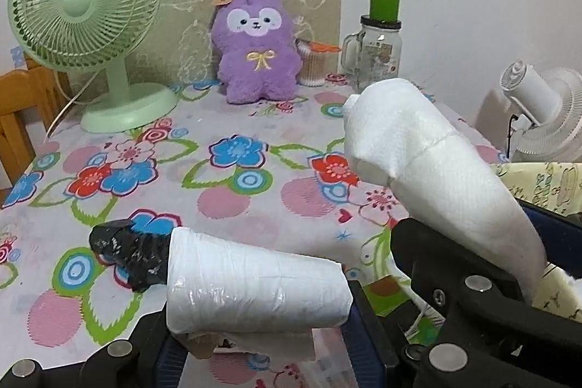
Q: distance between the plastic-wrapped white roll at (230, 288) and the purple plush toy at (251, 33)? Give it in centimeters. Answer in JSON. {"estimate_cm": 50.1}
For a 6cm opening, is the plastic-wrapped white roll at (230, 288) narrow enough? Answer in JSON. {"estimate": true}
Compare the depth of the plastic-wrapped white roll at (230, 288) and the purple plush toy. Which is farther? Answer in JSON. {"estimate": "purple plush toy"}
